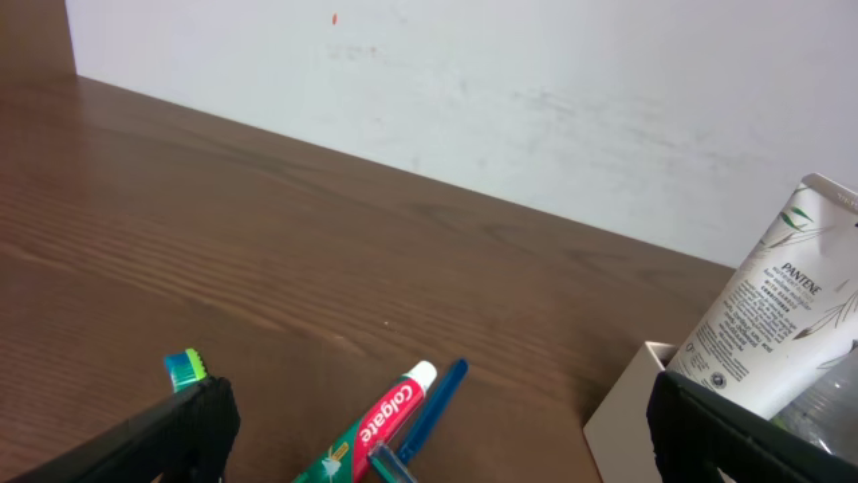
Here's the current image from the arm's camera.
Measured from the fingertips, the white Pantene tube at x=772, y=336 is 7.6 in away.
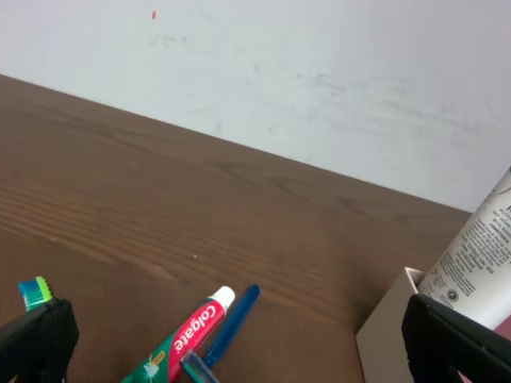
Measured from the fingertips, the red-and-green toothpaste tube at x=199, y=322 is 7.3 in away.
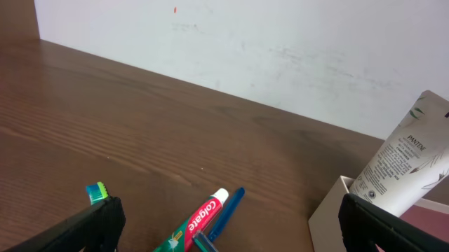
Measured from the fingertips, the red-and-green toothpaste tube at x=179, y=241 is 6.7 in away.
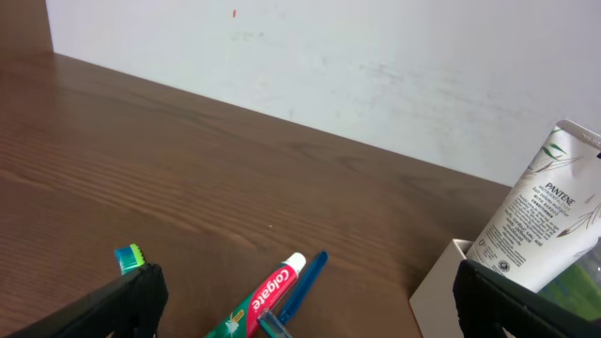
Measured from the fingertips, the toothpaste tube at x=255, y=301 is 6.9 in away.
